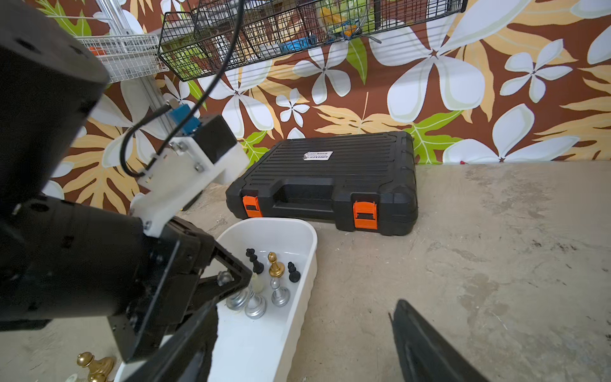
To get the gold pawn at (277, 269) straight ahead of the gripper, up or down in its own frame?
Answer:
down
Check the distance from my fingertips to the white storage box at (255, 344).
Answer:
218 mm
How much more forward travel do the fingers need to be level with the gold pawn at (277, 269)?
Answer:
183 mm
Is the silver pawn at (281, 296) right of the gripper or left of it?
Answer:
left
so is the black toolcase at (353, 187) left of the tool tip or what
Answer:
nope
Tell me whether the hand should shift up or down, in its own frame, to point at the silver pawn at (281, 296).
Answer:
down
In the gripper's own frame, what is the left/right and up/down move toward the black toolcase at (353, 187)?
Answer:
79 mm right, 67 mm down
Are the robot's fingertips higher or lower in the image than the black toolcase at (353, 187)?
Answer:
lower
